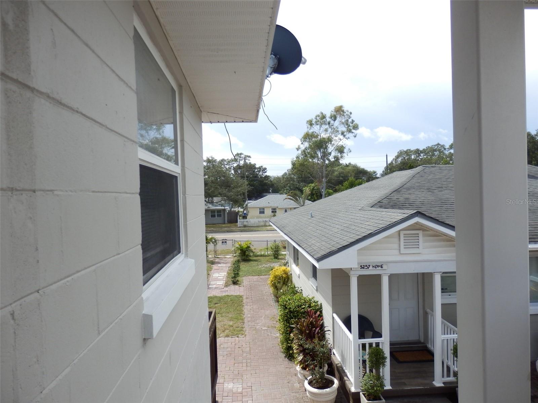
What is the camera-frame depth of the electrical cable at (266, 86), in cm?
360.0
